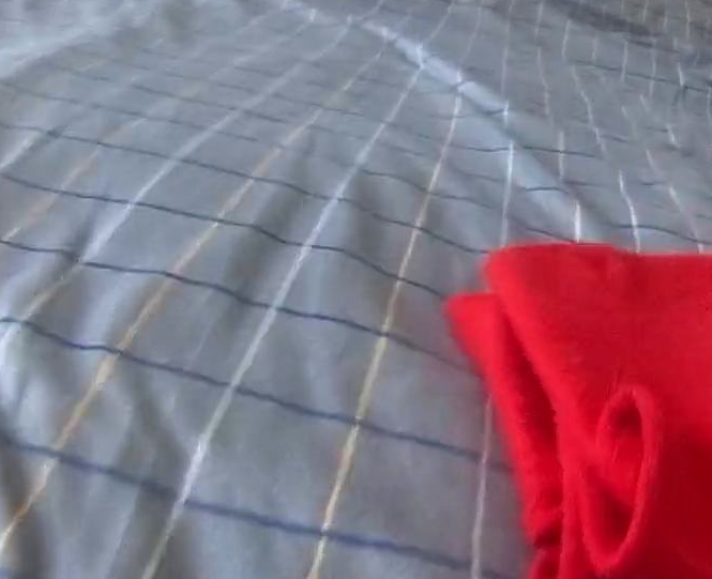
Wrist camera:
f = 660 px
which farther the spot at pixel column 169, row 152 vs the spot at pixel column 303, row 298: spot at pixel column 169, row 152
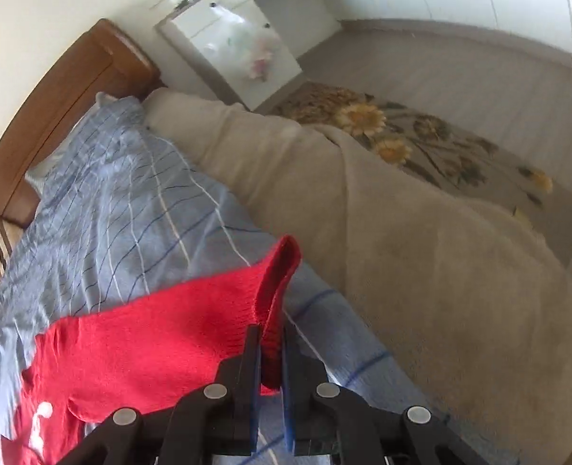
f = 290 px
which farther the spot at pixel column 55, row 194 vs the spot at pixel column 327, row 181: spot at pixel column 55, row 194
